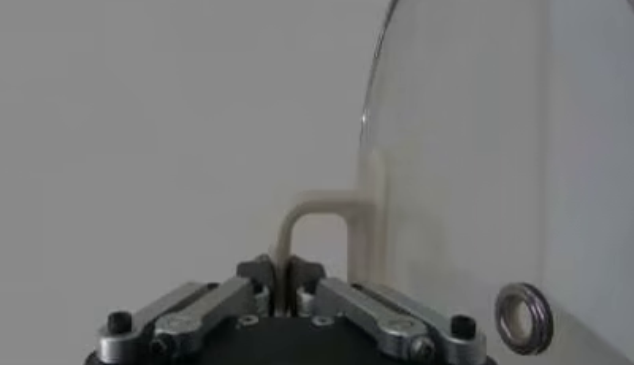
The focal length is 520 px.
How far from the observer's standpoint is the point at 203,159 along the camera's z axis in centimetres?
53.5

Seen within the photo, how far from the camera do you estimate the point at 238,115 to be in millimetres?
528

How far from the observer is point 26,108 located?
0.509 m

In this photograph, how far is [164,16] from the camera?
1.633ft

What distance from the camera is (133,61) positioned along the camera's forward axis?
0.505m

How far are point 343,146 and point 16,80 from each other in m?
0.349

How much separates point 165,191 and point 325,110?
0.188 m

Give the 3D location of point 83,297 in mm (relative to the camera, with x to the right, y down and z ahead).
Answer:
(-259, 128, 558)

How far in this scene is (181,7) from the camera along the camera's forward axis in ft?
1.631

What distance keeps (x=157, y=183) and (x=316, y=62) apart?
207mm

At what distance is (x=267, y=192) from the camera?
0.550 m

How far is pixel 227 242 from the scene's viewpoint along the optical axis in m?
0.557

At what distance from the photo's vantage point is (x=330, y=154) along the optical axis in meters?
0.549

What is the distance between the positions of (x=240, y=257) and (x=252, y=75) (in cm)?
19.5

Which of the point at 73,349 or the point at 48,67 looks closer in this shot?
the point at 48,67

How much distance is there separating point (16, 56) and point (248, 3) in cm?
24.8

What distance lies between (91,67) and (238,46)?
15.3 centimetres

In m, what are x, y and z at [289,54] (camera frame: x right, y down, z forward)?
(-0.029, -0.129, 0.521)

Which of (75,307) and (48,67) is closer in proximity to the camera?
(48,67)

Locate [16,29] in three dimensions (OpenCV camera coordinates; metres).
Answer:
(-0.310, -0.157, 0.492)
